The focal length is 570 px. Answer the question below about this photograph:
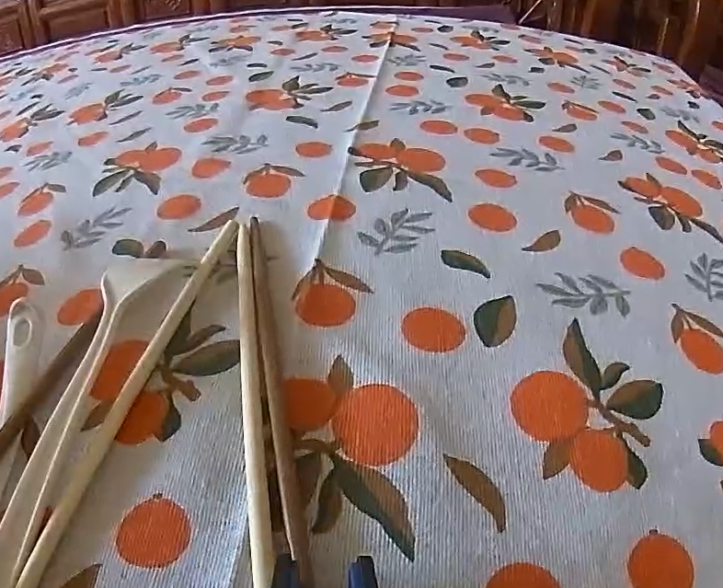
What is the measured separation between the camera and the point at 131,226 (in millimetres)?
242

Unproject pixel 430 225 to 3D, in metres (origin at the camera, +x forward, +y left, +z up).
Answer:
(0.235, -0.029, 0.029)

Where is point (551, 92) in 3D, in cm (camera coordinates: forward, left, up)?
(37.9, -13.6, 15.2)

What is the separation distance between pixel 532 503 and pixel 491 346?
0.190 feet

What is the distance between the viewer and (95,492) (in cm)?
14.0

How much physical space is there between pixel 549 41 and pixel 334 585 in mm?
539

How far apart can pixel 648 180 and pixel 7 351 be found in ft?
1.036

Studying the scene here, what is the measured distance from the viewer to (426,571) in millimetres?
124

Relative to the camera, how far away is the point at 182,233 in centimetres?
23.4

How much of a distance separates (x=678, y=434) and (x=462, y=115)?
0.763 ft

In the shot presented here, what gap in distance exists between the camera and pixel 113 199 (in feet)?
0.866

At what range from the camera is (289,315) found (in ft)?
0.631

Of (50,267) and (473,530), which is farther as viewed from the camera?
(50,267)

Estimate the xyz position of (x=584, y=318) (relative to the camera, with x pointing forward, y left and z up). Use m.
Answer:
(0.194, -0.080, -0.006)

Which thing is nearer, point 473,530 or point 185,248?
point 473,530

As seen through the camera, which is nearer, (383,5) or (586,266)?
(586,266)

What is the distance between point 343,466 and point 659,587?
0.093 m

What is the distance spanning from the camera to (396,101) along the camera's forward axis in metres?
0.345

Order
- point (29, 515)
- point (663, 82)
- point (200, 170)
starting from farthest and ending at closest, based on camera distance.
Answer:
point (663, 82) > point (200, 170) > point (29, 515)

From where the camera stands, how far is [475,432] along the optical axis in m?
0.156

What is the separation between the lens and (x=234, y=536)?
130 mm

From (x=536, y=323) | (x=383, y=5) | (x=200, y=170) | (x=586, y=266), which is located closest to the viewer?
(x=536, y=323)

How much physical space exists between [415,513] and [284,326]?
0.080 meters
